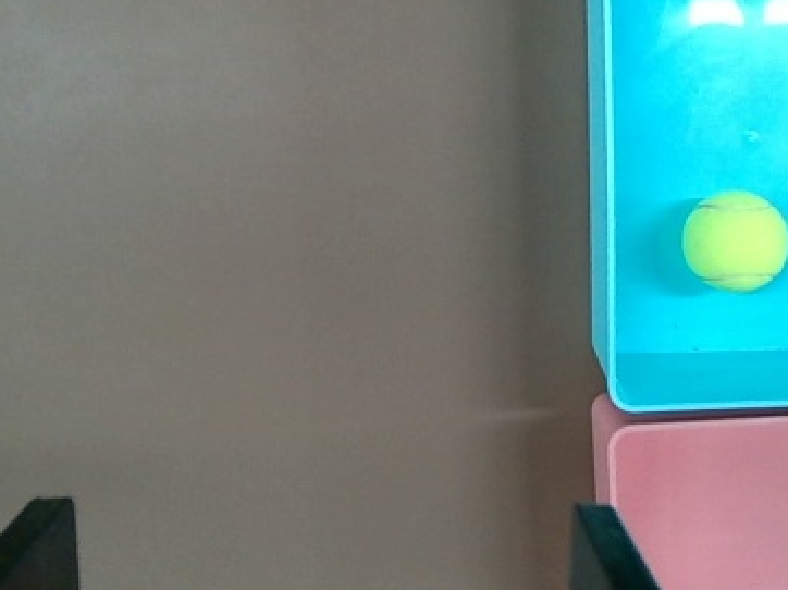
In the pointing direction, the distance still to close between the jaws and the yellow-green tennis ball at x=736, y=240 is 36.5 cm.
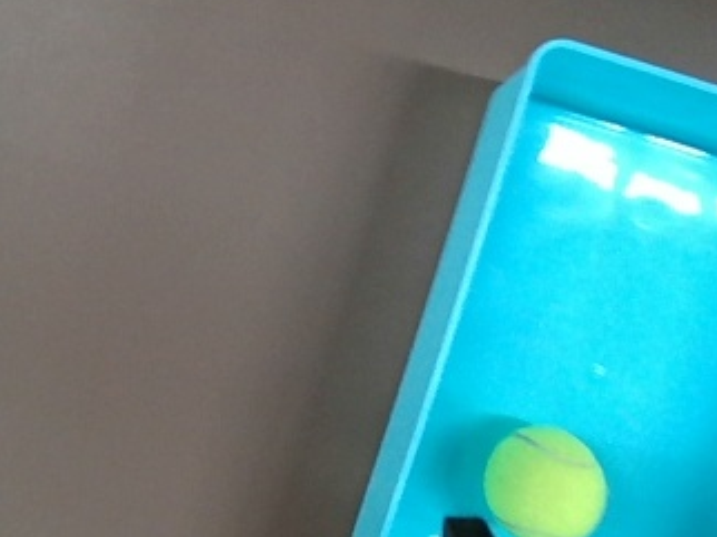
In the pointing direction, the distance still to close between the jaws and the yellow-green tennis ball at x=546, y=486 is 28.5 cm.
